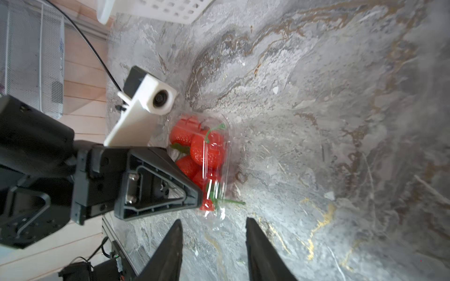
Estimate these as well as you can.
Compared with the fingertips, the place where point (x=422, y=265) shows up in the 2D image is lower.
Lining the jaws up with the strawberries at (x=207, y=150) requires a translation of 0.01 m left and 0.00 m up.
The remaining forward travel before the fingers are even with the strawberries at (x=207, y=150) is 0.08 m.
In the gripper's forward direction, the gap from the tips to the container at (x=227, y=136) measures 0.10 m.
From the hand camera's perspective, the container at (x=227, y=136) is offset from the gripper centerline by 0.01 m up.
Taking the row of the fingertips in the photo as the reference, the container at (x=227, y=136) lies above it.
